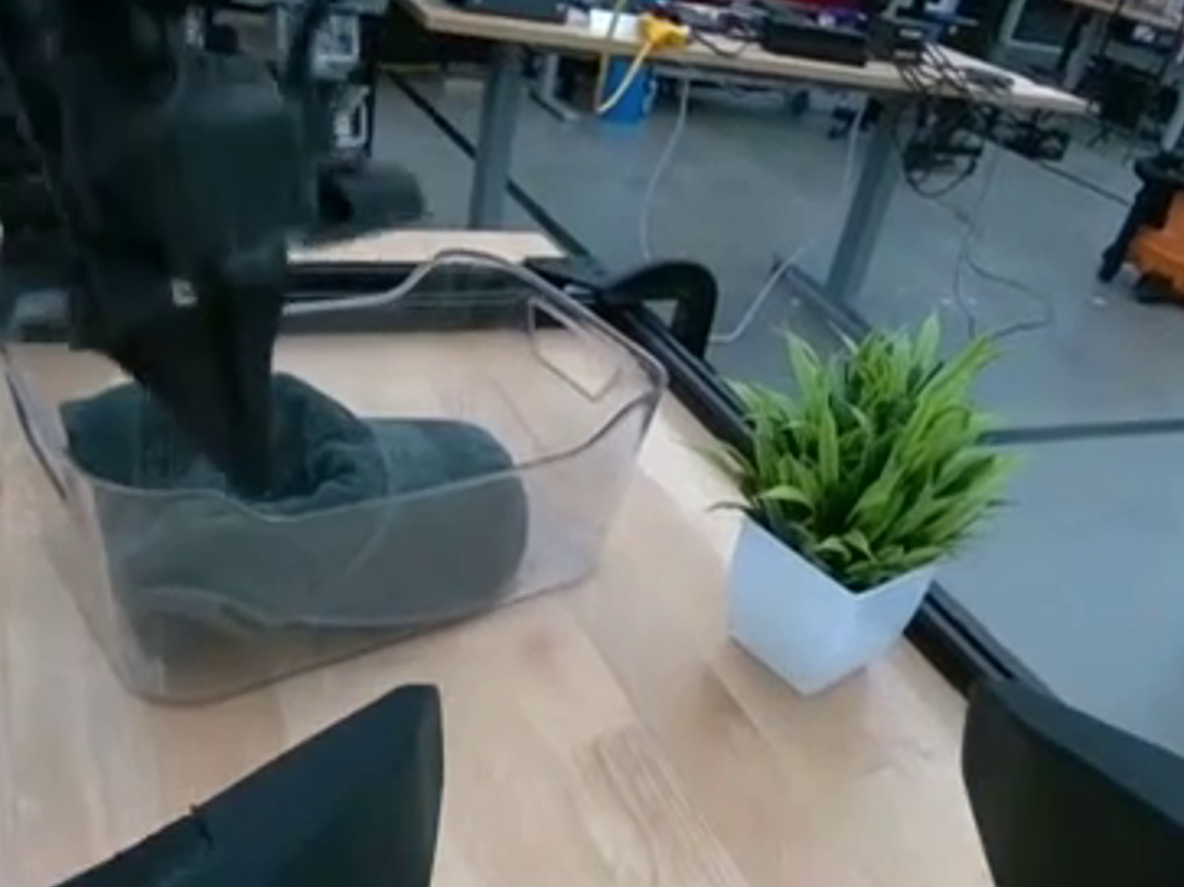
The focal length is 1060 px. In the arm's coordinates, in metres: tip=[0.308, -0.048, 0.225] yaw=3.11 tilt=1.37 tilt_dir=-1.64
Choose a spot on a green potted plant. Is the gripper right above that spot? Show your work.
Green potted plant: at (869, 474)
Spot straight below the gripper: below the image
Gap right in the image ≈ 0.117 m
Gap up in the image ≈ 0.286 m
Image right, in the arm's axes = (cos(yaw), sin(yaw)) = (cos(3.11), sin(3.11)) = (-1.000, 0.032)
Image up, in the arm's axes = (-sin(yaw), cos(yaw)) = (-0.032, -1.000)
Move = gap right × image right + gap up × image up = 0.117 × (-1.000, 0.032) + 0.286 × (-0.032, -1.000) = (-0.126, -0.282) m
New position = tip + move = (0.308, -0.048) + (-0.126, -0.282) = (0.182, -0.330) m
Distance to move = √((-0.126)² + (-0.282)²) = 0.309 m
Lined up (within 0.02 m)? 0.309 ≥ 0.02, so no
